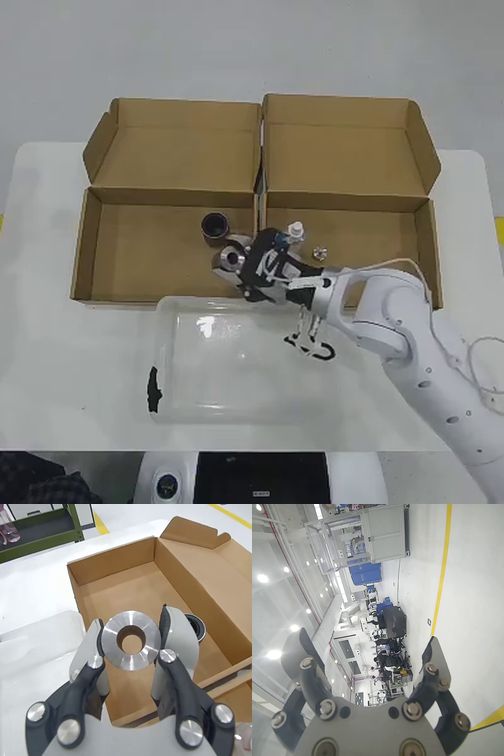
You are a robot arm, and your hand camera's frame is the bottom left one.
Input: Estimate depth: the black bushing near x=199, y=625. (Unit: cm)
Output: 23.2 cm.
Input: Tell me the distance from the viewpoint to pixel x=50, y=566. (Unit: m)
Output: 0.462 m.
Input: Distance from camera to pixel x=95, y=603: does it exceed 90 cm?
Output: No.
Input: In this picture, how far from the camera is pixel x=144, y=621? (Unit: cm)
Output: 11.1 cm.
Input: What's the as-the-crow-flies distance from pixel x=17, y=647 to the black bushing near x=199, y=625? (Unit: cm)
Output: 27.8 cm.
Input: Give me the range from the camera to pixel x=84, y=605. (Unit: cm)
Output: 35.7 cm.
